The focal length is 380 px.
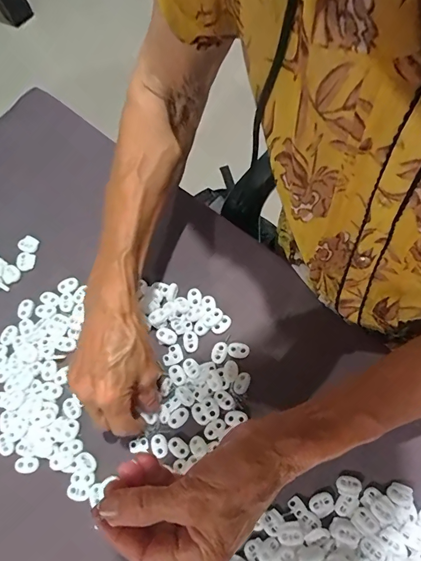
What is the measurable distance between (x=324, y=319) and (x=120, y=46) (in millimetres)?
1725

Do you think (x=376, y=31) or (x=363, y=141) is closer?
(x=376, y=31)

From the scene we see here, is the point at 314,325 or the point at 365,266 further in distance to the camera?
the point at 314,325

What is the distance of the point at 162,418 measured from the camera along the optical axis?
14.17 inches

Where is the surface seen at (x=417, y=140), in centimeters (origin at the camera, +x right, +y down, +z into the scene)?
(11.7, -7.6, 21.6)

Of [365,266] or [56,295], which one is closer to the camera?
[365,266]

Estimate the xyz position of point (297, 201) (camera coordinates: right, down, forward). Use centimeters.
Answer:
(7.1, -6.0, 31.0)

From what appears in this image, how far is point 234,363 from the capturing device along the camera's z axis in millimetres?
373

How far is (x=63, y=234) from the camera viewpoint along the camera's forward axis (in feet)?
1.57

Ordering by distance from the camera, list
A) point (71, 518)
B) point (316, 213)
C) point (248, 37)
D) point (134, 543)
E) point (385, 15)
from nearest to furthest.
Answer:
point (385, 15) < point (134, 543) < point (248, 37) < point (316, 213) < point (71, 518)

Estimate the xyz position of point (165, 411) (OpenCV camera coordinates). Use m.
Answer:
(-0.044, 0.132, 0.363)

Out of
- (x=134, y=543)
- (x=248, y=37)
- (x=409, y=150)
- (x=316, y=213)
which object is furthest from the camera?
(x=316, y=213)

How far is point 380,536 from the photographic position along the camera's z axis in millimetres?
279

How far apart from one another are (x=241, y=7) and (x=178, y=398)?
306 mm

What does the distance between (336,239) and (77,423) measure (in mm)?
303

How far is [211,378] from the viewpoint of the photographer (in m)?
0.36

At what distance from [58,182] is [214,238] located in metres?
0.22

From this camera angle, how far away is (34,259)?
0.47 meters

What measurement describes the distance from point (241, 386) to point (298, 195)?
182 millimetres

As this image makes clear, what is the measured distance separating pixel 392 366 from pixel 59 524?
35.4cm

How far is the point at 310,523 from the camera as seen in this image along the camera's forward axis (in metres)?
0.29

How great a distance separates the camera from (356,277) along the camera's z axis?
332 millimetres

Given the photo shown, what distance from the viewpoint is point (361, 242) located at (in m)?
0.32
